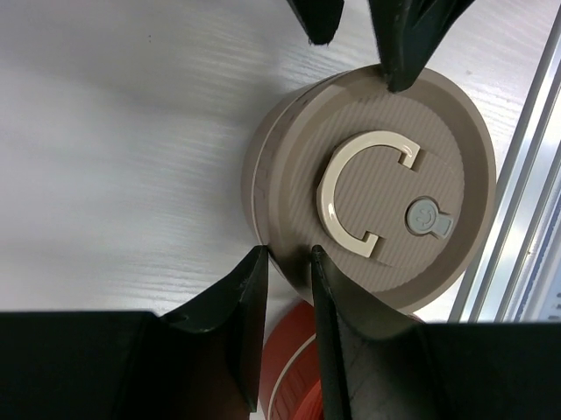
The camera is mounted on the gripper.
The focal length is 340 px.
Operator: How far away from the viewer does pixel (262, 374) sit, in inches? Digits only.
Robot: 7.9
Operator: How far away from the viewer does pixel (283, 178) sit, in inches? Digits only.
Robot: 5.1
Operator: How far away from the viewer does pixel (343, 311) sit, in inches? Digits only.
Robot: 3.1
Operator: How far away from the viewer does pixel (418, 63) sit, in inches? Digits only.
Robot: 4.7
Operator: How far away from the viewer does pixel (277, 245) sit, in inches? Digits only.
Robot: 5.3
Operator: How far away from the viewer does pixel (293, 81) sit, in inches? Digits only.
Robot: 7.3
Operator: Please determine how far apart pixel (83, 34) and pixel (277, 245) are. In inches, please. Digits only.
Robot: 5.0
